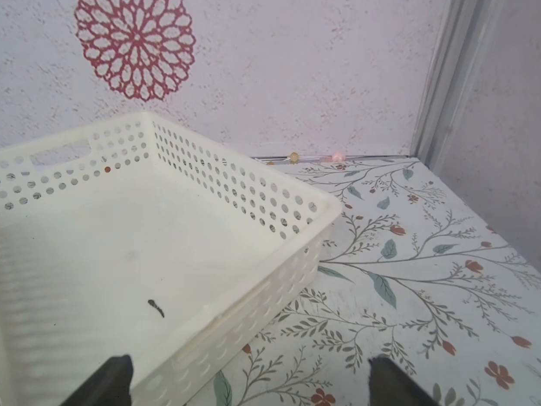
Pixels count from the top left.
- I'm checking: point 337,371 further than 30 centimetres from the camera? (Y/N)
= N.
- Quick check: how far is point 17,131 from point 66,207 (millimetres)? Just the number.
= 218
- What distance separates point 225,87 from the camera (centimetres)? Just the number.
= 47.2
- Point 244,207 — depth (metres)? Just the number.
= 0.320
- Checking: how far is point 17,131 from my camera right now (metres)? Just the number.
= 0.454
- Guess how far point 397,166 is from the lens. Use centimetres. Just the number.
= 46.4
